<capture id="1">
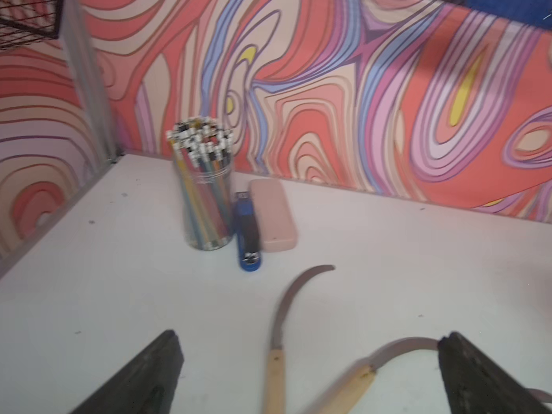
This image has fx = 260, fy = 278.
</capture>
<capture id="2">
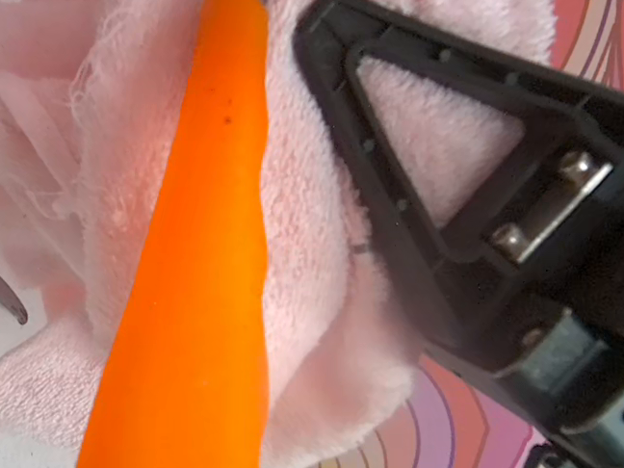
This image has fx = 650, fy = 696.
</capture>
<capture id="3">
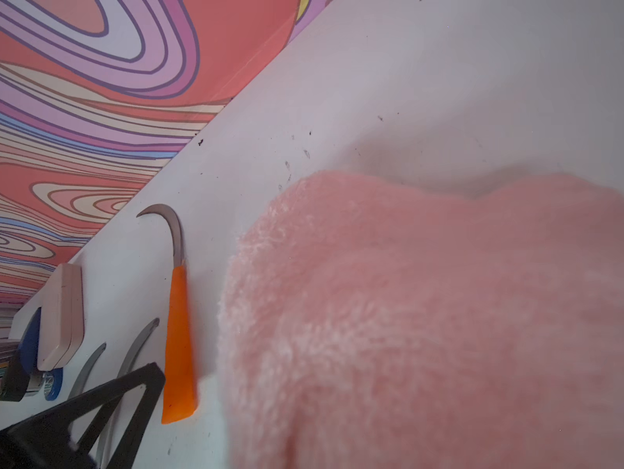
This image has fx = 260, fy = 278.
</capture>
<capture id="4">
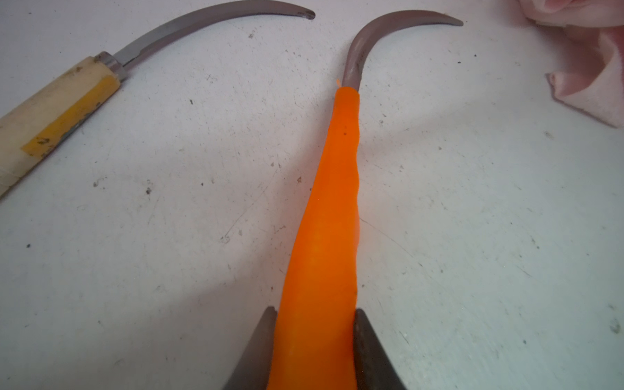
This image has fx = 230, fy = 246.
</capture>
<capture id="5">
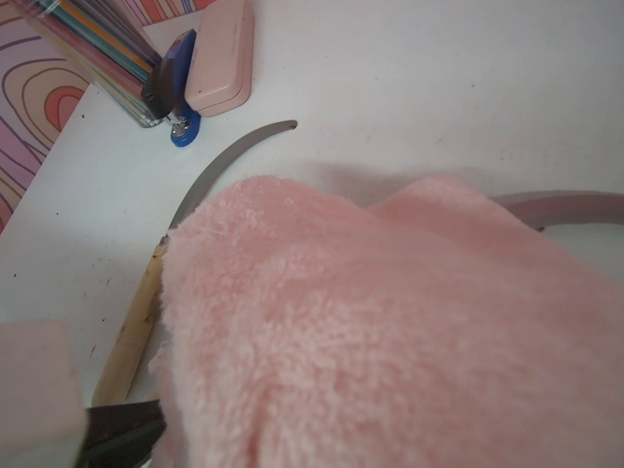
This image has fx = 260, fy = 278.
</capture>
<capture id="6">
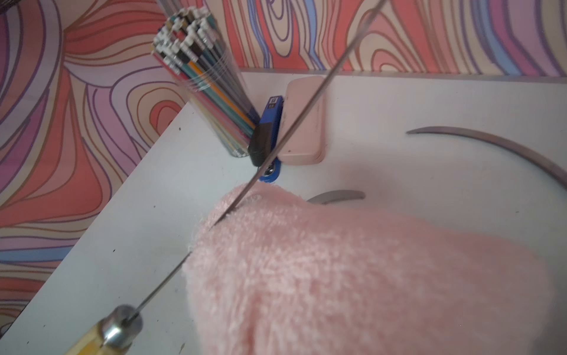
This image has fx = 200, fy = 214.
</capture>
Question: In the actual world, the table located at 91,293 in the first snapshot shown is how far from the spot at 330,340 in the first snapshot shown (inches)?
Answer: Just about 13.2 inches.

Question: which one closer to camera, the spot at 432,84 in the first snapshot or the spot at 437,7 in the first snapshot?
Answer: That would be the spot at 437,7 in the first snapshot.

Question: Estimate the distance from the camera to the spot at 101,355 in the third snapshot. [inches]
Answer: Depth: 14.3 inches.

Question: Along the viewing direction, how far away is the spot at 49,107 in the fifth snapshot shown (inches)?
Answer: I'd estimate 17.2 inches.

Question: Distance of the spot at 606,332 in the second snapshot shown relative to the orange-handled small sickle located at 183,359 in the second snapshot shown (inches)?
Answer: approx 3.8 inches

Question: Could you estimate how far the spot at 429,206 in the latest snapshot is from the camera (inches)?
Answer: Around 9.0 inches.

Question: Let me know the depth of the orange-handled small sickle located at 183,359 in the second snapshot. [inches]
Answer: I'd say 3.7 inches.

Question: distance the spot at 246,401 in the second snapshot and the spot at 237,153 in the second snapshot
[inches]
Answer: roughly 1.8 inches

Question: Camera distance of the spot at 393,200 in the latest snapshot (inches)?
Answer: I'd say 9.6 inches.

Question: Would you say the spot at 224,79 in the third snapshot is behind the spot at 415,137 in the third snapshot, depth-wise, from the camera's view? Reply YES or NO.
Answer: YES

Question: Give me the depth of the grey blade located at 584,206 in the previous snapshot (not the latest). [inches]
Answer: About 6.4 inches.

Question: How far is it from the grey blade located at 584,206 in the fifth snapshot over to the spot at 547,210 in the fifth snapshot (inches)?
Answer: Best guess: 0.6 inches.

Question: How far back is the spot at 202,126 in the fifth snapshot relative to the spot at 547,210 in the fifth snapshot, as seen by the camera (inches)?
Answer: About 5.1 inches.

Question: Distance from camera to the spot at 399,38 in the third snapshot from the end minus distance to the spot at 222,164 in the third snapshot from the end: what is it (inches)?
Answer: It's 2.2 inches farther away.

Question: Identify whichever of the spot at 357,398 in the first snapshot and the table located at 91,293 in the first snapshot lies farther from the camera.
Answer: It would be the table located at 91,293 in the first snapshot.

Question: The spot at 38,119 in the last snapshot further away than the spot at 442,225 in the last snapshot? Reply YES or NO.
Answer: YES

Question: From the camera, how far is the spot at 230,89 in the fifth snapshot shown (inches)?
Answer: It's 10.5 inches away.

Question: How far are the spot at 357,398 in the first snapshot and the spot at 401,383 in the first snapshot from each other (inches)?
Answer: Around 2.9 inches, point to point.

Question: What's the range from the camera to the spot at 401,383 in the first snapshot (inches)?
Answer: The depth is 13.3 inches.

